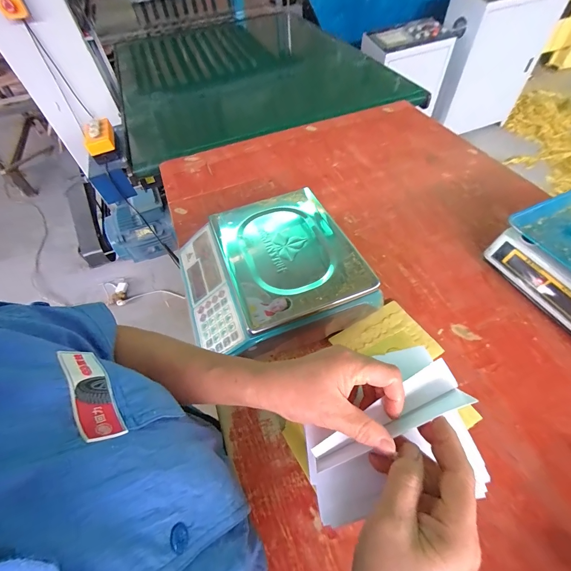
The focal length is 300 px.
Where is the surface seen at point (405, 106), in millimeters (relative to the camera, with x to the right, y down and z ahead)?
(430, -641, 1055)

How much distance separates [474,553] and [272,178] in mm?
831

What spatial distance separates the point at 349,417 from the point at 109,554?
17.5 centimetres

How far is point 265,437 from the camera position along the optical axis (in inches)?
17.49

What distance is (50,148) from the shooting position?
2.194 m

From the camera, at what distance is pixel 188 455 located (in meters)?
0.231

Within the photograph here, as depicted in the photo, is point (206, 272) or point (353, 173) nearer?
point (206, 272)

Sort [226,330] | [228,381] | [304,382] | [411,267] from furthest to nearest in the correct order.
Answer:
1. [411,267]
2. [226,330]
3. [228,381]
4. [304,382]

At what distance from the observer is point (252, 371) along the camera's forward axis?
0.907 feet

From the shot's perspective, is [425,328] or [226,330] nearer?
[226,330]

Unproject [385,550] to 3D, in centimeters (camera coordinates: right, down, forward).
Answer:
(6.7, 17.7, 19.7)

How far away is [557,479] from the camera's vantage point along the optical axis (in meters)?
0.398

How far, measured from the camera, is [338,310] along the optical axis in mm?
478

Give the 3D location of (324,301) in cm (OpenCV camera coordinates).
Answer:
(6.2, 2.5, 46.7)

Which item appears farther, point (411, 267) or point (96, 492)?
point (411, 267)

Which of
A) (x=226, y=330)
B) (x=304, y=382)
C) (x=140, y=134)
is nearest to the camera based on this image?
(x=304, y=382)

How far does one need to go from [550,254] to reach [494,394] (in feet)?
0.863

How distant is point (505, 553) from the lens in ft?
1.175

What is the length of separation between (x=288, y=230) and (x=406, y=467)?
0.423 metres

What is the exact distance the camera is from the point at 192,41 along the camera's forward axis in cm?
155.6

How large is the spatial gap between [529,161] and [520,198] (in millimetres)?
1973

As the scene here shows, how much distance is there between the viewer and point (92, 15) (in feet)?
6.200

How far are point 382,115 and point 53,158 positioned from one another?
237.7cm
